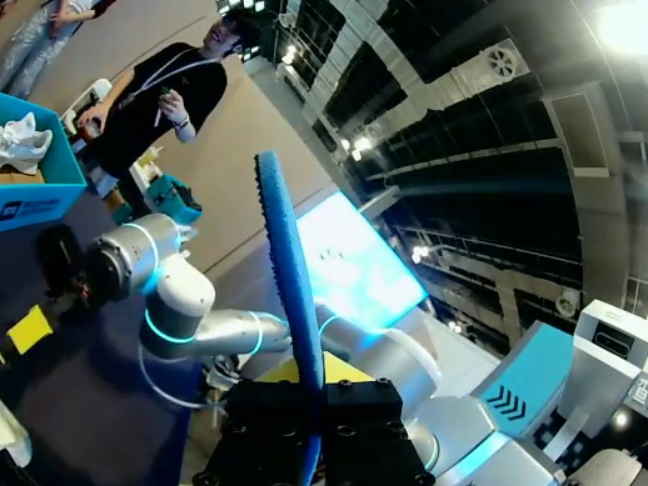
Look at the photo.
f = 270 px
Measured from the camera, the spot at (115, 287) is 0.26 metres away.
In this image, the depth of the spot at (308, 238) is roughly 1.94 metres.
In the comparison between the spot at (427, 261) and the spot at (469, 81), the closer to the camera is the spot at (469, 81).
